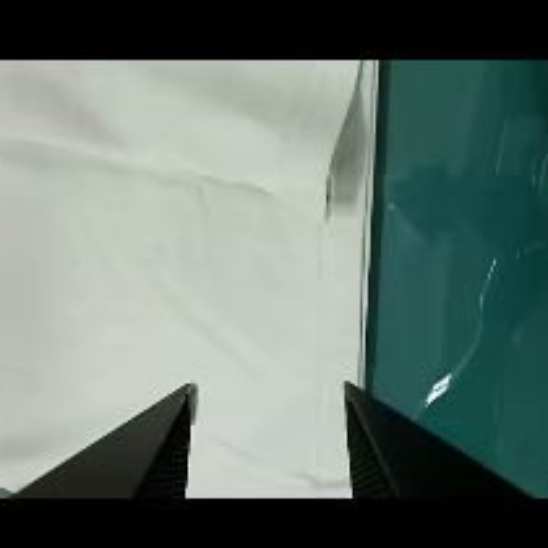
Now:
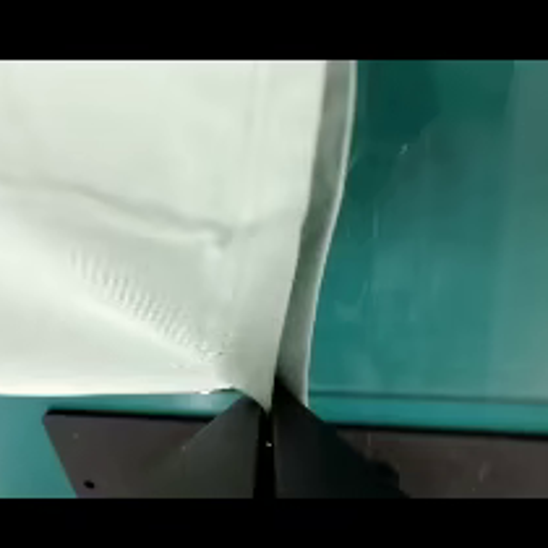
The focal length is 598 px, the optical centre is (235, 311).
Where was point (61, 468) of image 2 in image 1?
out of view
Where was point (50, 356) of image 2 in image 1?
out of view
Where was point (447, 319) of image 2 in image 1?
out of view
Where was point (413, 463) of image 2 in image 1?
out of view
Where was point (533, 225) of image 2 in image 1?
out of view
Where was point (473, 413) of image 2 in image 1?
out of view
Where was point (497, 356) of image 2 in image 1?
out of view
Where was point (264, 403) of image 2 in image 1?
on the gripper
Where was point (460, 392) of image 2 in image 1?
out of view
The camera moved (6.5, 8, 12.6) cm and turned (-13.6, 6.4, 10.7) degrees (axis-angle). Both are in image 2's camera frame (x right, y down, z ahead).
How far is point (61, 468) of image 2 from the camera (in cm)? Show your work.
Match in image 1: out of view, so can't triangulate
Estimated depth ≈ 36.7 cm
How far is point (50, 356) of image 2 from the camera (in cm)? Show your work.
Match in image 1: out of view, so can't triangulate
Estimated depth ≈ 30.3 cm
